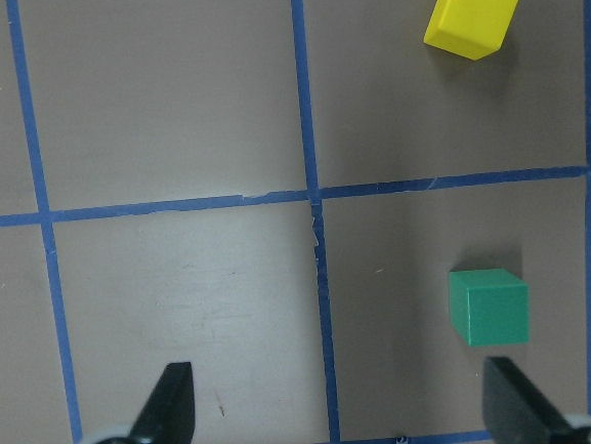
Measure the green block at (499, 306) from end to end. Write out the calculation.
Actual size ≈ 6.2 cm
Endpoints: (450, 308), (527, 306)
Apparent size = sqrt((527 - 450)^2 + (308 - 306)^2) = 77 px
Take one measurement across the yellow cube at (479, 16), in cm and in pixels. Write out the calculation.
Actual size ≈ 5.7 cm
Endpoints: (436, 1), (507, 26)
Apparent size = sqrt((507 - 436)^2 + (26 - 1)^2) = 75 px
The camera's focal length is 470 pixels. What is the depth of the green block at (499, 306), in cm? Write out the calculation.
Distance = focal length * actual size / apparent size = 470 * 6.2 / 77 = 37.8 cm
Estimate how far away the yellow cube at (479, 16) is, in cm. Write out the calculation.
Distance = focal length * actual size / apparent size = 470 * 5.7 / 75 = 35.7 cm
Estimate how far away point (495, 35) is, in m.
0.350
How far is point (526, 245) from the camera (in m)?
0.418
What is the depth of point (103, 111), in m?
0.407
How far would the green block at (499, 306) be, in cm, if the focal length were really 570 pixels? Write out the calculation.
Distance = focal length * actual size / apparent size = 570 * 6.2 / 77 = 45.9 cm
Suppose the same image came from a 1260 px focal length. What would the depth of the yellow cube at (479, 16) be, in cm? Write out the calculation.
Distance = focal length * actual size / apparent size = 1260 * 5.7 / 75 = 95.8 cm
